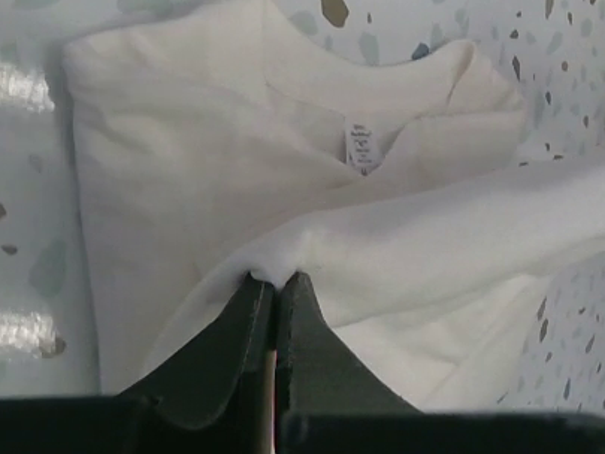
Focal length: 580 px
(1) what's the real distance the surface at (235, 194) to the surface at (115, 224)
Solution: 4.6 centimeters
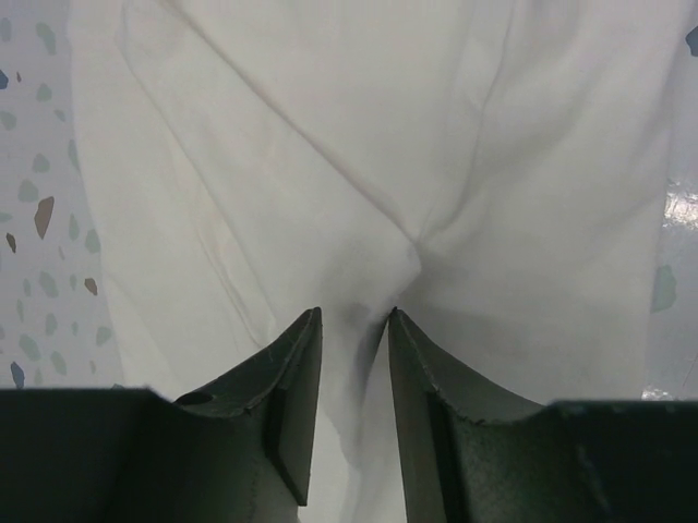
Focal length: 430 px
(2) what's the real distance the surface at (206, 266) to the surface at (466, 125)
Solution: 13.4 centimeters
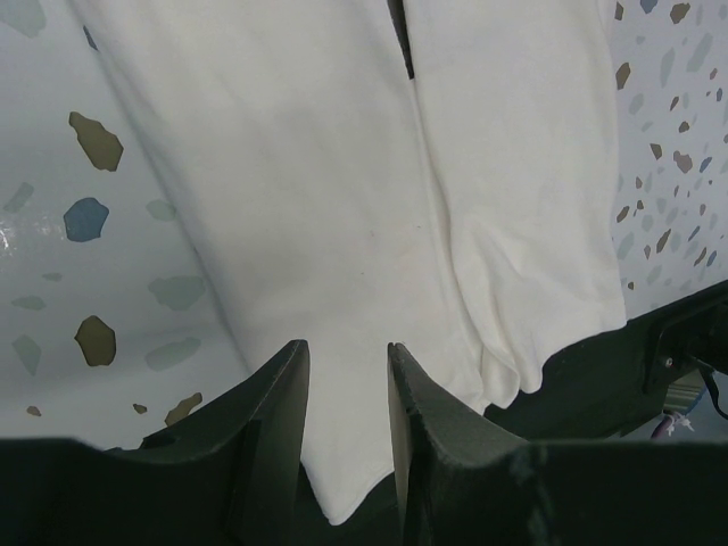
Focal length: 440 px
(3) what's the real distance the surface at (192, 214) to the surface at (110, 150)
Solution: 3.3 centimeters
